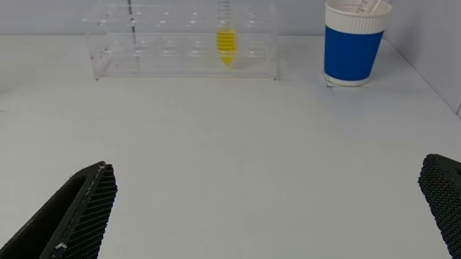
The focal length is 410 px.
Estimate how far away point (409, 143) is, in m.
0.407
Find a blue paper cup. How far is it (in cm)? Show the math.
Pixel: (353, 28)
Edge pixels: (325, 40), (380, 42)
Size in the image = √((380 - 325)² + (42 - 40)²) = 55 px
Actual size ≈ 6.3 cm
Depth = focal length × actual size / size in the image = 410 × 6.3 / 55 = 47.0 cm
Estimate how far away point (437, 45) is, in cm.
49.3
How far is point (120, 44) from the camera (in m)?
0.524
